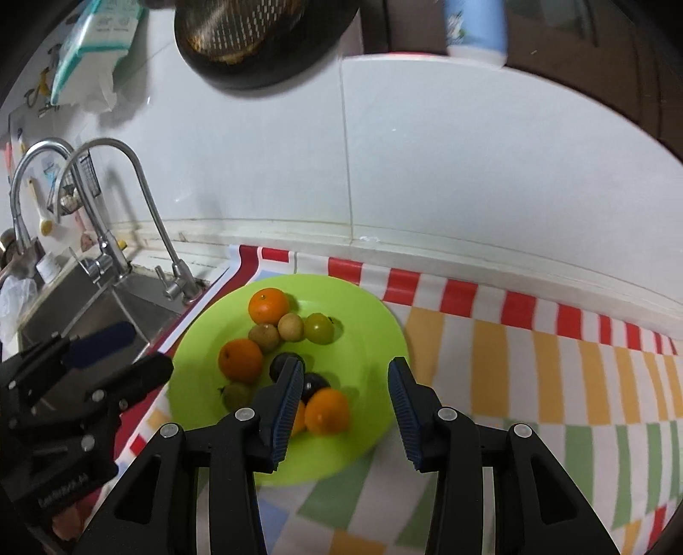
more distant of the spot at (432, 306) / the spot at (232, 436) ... The spot at (432, 306).
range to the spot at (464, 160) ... 201 millimeters.
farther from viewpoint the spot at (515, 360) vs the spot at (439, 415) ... The spot at (515, 360).
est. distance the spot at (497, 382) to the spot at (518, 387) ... 23 millimeters.
